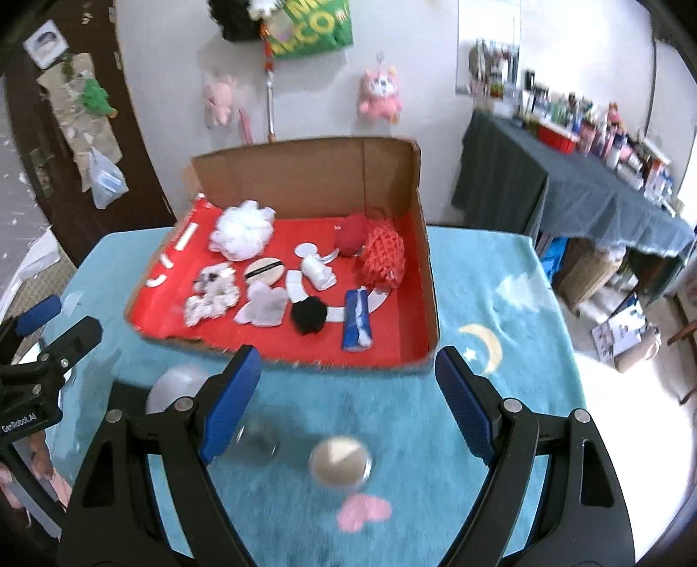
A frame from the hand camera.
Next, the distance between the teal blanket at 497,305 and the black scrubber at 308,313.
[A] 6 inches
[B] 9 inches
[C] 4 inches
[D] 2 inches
[B] 9 inches
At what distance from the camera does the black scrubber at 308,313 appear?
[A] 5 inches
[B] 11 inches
[B] 11 inches
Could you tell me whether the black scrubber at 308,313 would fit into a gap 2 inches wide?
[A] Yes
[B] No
[A] Yes
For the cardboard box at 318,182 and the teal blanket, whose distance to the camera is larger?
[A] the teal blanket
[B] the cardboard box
[B] the cardboard box
